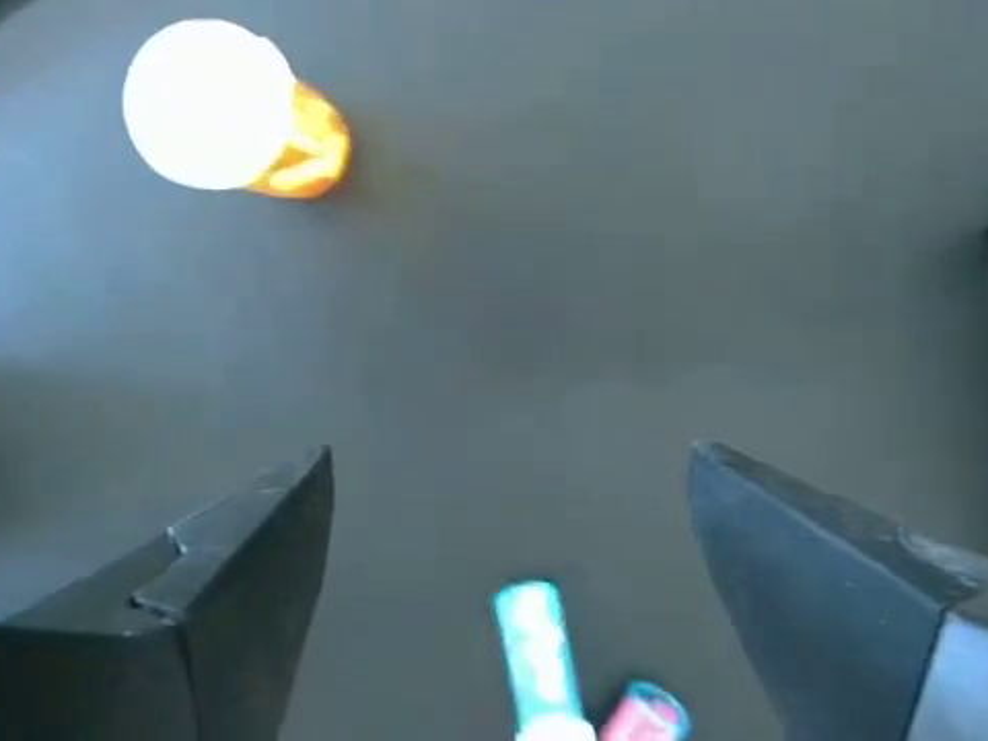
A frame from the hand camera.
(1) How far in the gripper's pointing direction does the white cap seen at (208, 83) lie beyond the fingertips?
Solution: Roughly 0.099 m ahead of the tips.
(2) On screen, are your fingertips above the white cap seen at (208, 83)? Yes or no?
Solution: No.
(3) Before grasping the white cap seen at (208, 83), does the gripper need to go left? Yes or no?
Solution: Yes
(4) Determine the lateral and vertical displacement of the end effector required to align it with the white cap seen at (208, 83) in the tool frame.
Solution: It's 0.080 m to the left and 0.065 m up in the gripper's frame.
